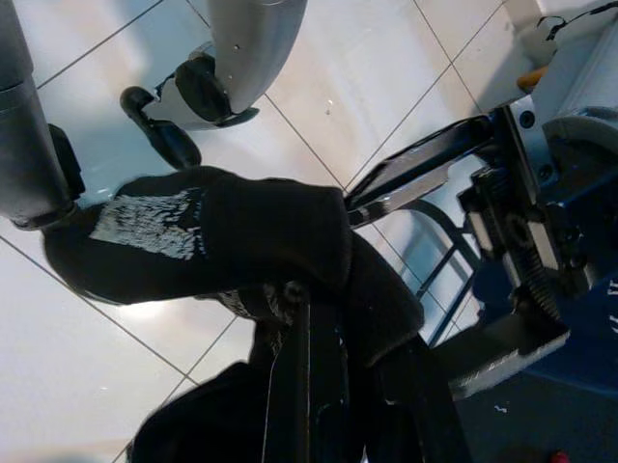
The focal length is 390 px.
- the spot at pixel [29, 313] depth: 64cm
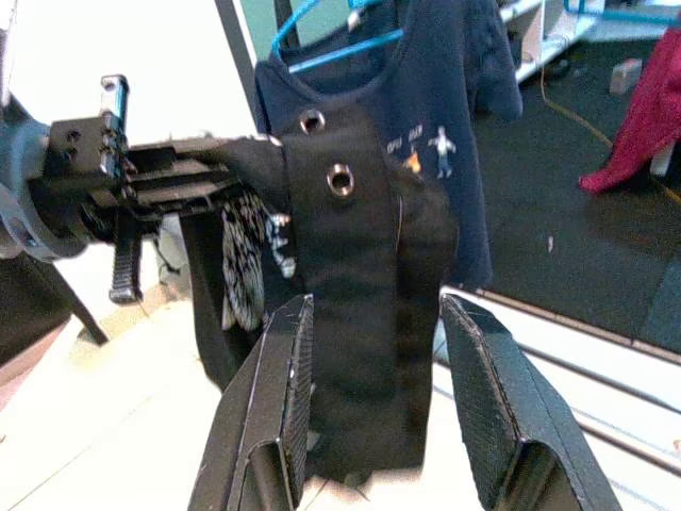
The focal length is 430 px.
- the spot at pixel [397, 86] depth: 53cm
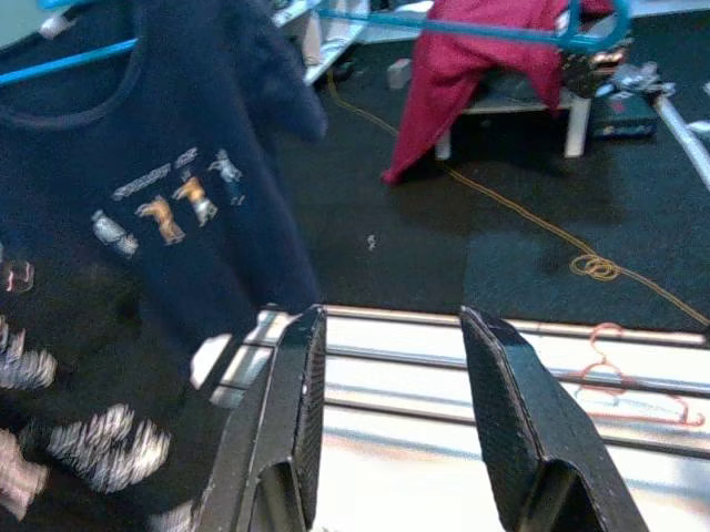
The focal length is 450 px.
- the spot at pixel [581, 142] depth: 143cm
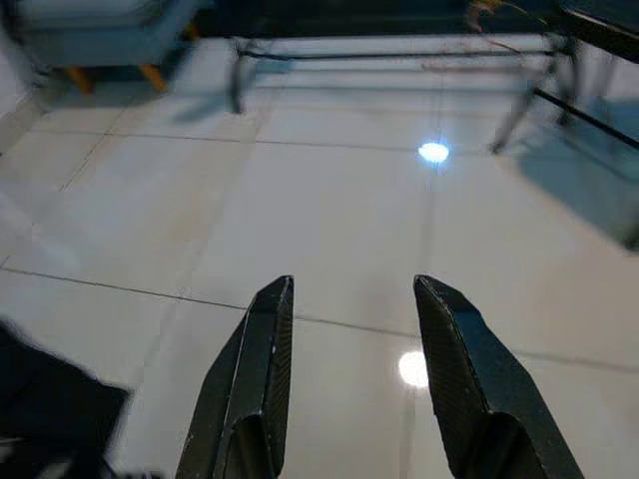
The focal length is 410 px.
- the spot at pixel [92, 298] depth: 95cm
